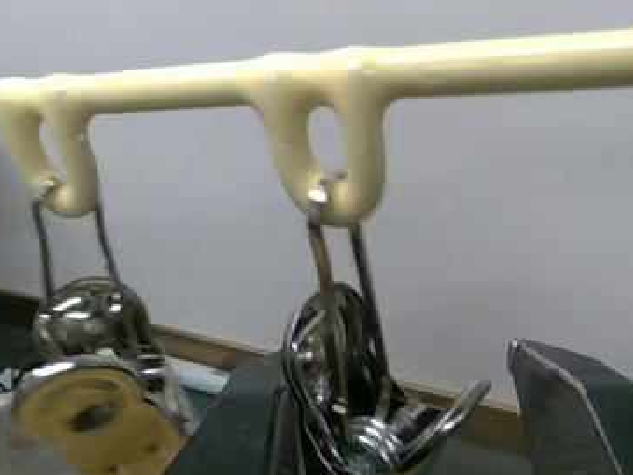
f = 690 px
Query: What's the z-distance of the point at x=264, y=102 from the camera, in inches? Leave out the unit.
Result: 3.9
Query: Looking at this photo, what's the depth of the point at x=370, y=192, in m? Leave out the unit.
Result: 0.102
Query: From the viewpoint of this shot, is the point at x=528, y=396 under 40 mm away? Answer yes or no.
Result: no
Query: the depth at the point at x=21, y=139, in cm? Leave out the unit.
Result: 12.3
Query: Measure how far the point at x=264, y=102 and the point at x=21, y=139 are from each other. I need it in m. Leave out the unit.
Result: 0.050
